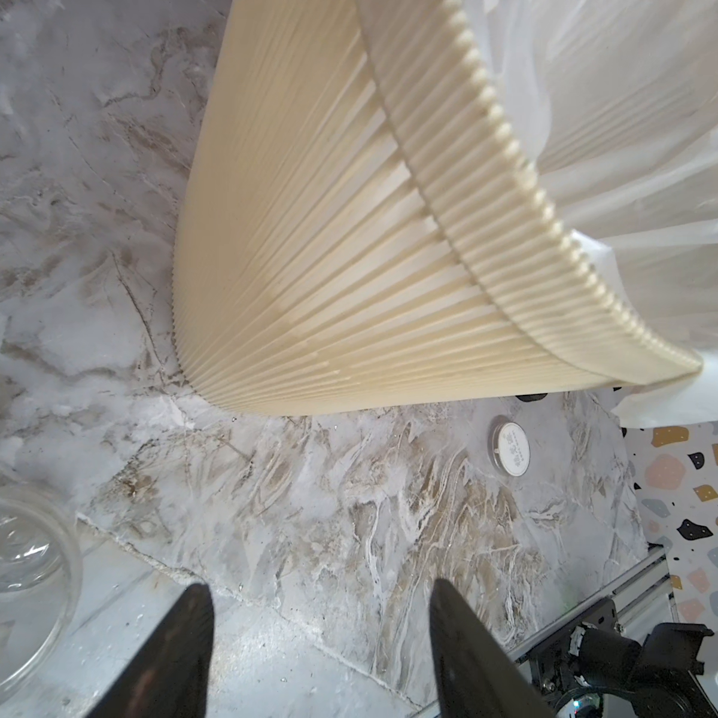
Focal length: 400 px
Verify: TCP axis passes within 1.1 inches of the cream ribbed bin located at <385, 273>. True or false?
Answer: false
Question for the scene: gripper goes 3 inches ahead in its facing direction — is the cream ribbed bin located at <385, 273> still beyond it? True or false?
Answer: false
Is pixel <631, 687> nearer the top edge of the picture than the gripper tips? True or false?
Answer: false
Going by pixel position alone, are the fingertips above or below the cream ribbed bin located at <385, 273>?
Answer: below
